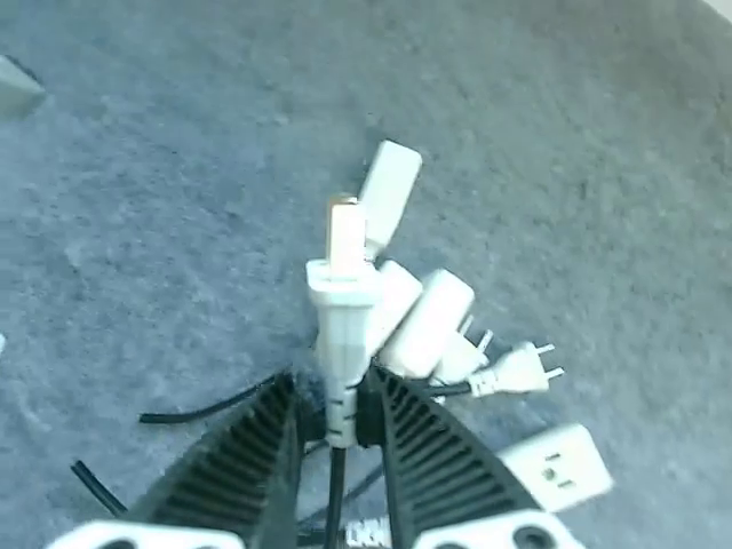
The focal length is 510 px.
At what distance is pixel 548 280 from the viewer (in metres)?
0.27

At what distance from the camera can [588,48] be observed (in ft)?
1.02

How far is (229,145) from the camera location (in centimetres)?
26.8

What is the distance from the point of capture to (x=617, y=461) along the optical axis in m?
0.26

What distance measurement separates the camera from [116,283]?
24.3 cm

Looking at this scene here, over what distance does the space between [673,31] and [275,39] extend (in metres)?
0.25

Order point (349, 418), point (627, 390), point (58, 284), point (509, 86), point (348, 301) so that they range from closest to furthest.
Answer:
point (348, 301) → point (349, 418) → point (58, 284) → point (627, 390) → point (509, 86)

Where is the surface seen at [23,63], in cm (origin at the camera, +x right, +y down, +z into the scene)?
(-17.8, -10.6, 25.7)

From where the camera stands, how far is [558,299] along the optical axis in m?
0.27

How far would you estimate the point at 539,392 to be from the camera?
260 mm

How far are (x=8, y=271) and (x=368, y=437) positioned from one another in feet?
0.69

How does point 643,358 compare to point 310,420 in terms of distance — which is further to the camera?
point 643,358

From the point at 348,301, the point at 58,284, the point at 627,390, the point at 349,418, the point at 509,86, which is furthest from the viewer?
the point at 509,86

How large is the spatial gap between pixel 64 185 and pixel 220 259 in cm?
8.1

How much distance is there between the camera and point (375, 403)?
0.11 metres

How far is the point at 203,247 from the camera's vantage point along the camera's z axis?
0.25 metres

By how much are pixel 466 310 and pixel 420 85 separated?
135 mm

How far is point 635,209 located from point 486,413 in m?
0.14

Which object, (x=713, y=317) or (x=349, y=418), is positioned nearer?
(x=349, y=418)

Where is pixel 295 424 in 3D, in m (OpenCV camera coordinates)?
(-0.017, 0.031, 0.107)

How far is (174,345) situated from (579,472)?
0.634 ft

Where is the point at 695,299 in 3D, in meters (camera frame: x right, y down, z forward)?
(0.175, 0.013, 0.286)

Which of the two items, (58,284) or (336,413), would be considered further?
(58,284)
